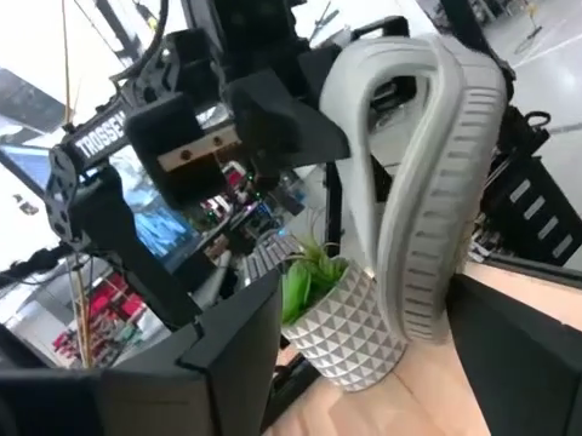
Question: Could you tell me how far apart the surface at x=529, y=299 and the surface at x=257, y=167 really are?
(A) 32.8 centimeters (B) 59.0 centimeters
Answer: A

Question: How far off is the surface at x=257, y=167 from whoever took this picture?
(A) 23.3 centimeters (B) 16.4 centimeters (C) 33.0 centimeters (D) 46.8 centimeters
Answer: A

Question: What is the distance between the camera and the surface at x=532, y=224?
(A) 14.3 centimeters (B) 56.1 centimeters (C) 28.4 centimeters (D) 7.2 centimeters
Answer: B

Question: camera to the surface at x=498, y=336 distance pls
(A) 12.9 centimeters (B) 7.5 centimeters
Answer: B

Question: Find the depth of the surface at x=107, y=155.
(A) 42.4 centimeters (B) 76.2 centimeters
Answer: A

